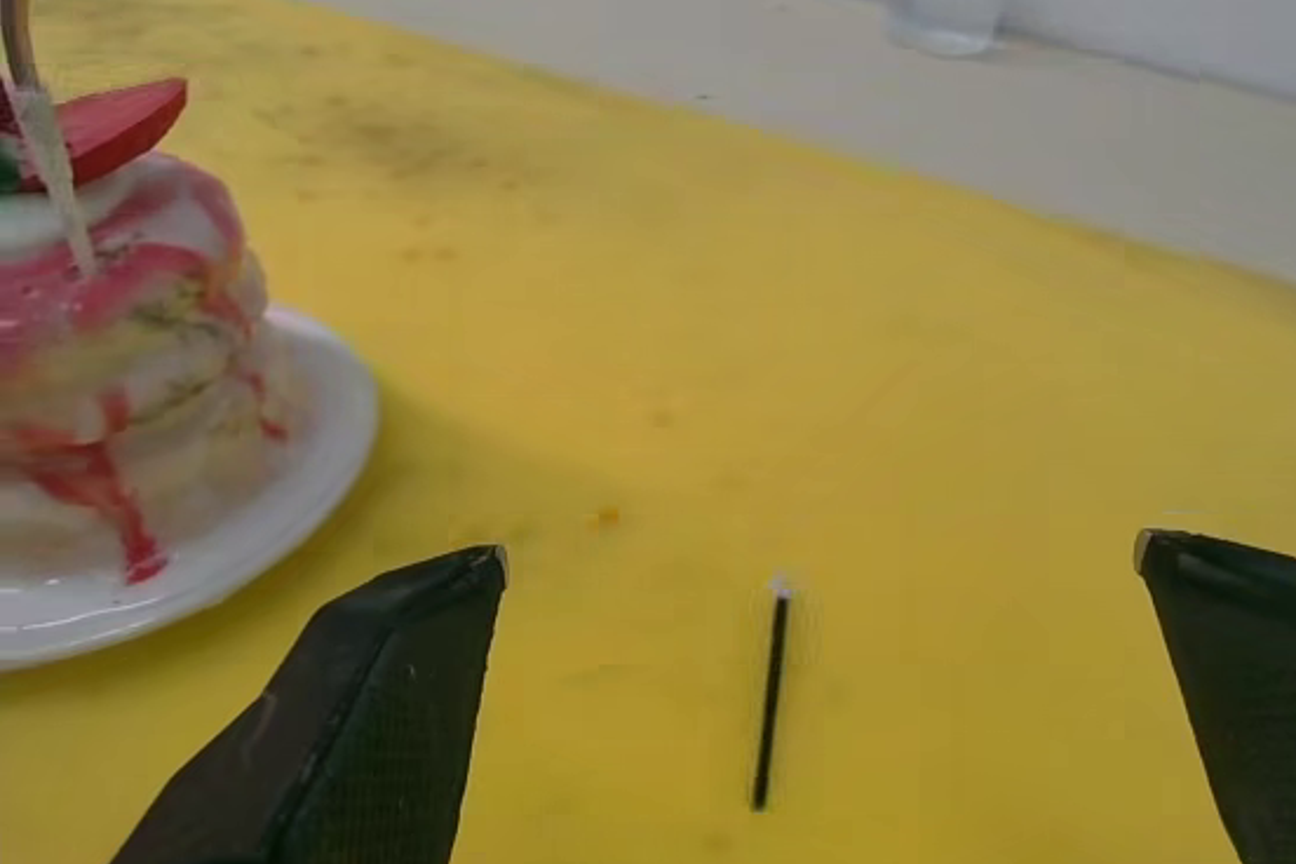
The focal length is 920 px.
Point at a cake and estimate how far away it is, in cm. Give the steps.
Location: (146, 419)
Opposite edges: (146, 137), (146, 581)
Span in the image = 581 - 137 = 444 px
Physical span ≈ 8.6 cm
Depth = focal length · physical span / span in the image = 920 · 8.6 / 444 = 17.8 cm
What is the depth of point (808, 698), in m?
0.184
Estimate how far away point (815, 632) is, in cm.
19.6
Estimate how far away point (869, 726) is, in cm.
17.9
